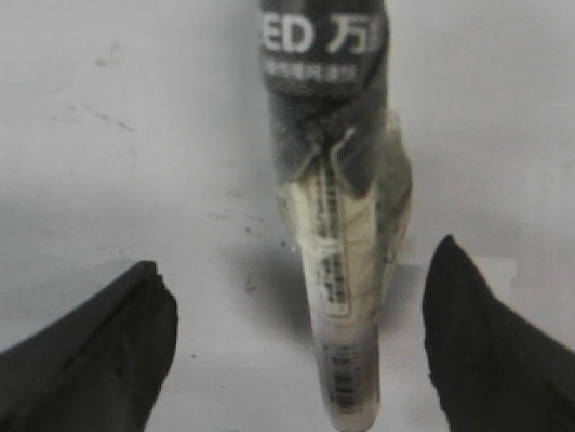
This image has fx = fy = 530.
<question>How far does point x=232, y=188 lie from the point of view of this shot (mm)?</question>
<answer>122</answer>
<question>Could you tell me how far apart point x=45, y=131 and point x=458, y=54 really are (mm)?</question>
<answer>88</answer>
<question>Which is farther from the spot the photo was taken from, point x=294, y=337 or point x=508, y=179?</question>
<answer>point x=294, y=337</answer>
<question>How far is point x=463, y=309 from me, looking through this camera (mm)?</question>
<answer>97</answer>
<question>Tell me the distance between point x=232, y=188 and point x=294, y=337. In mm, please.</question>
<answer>49</answer>
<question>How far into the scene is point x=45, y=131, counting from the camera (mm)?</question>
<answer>115</answer>
